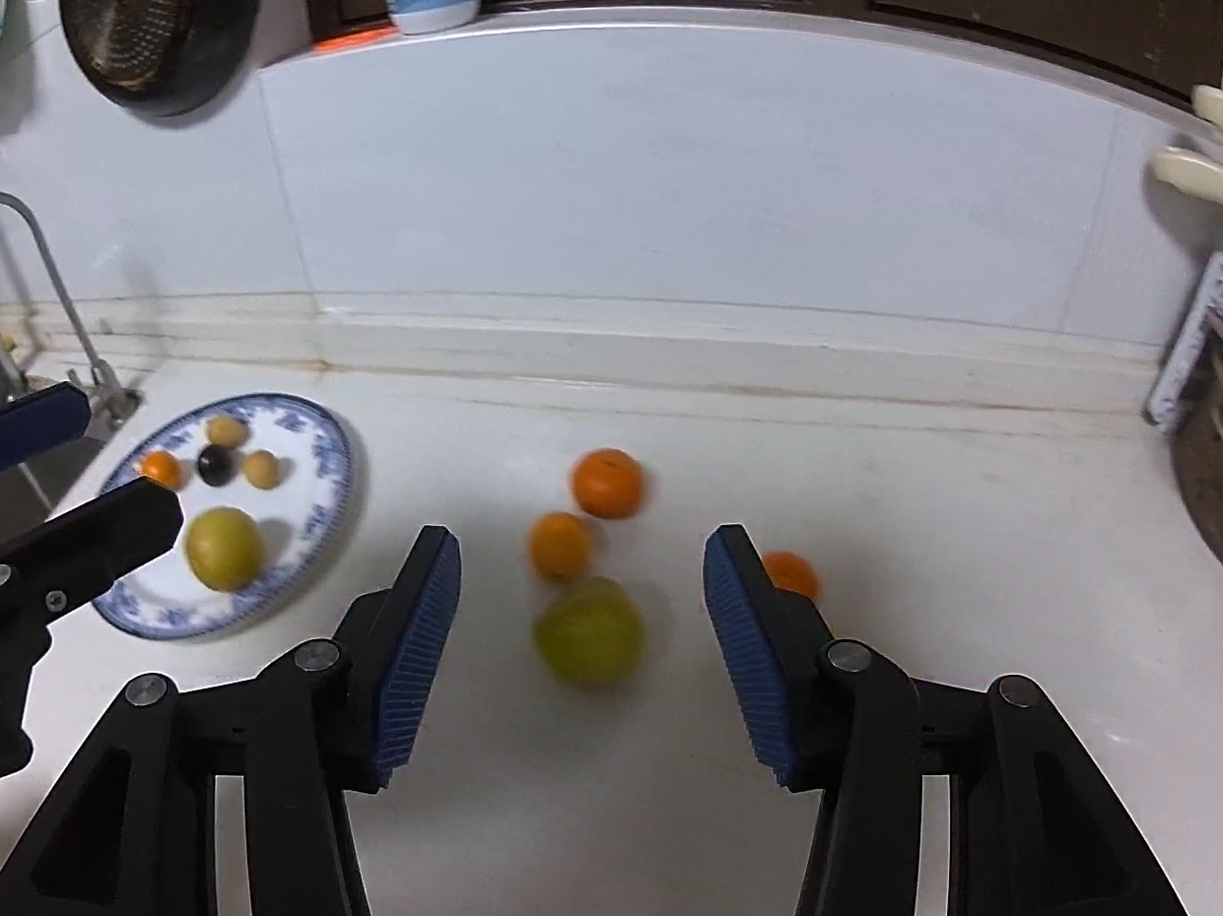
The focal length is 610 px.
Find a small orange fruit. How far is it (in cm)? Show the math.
Position in the image: (608, 479)
Edges: (571, 483), (644, 483)
Apparent size = 644 - 571 = 73 px
Real size ≈ 4.0 cm
Depth = focal length × real size / apparent size = 610 × 4.0 / 73 = 33.4 cm
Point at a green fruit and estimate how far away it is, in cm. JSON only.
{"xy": [591, 629], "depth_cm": 23.9}
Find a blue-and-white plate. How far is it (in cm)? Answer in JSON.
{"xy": [159, 603], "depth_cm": 28.0}
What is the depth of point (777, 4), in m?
0.328
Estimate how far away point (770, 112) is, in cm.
31.7
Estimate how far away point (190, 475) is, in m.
0.372
